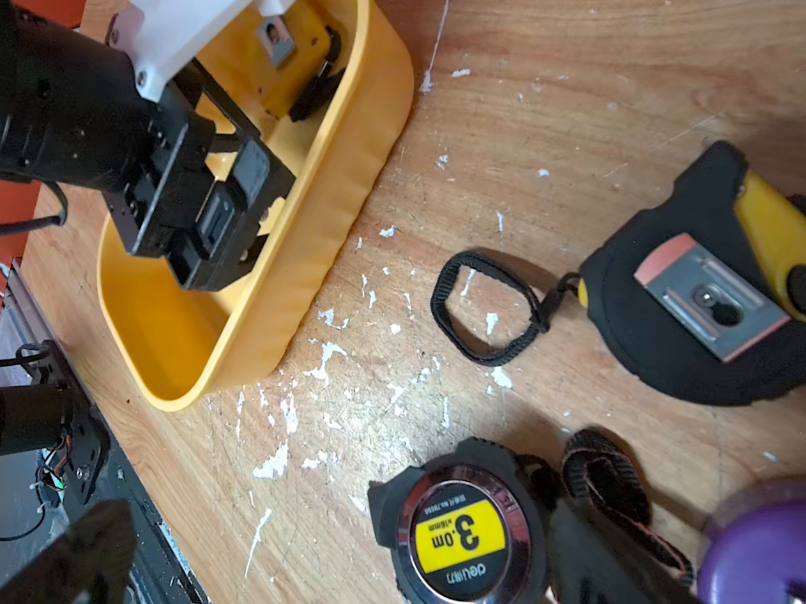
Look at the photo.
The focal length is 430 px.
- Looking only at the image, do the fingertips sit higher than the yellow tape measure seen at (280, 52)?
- No.
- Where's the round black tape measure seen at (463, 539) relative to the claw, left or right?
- Right.
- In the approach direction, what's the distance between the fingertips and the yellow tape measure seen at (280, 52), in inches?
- 7.5 inches.
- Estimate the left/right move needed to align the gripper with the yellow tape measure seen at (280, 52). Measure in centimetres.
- Left 3.8 centimetres.
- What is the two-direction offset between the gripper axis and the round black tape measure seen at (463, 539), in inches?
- Right 1.6 inches, down 2.4 inches.
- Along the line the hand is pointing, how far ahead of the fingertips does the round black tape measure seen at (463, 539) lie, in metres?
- 0.039 metres.
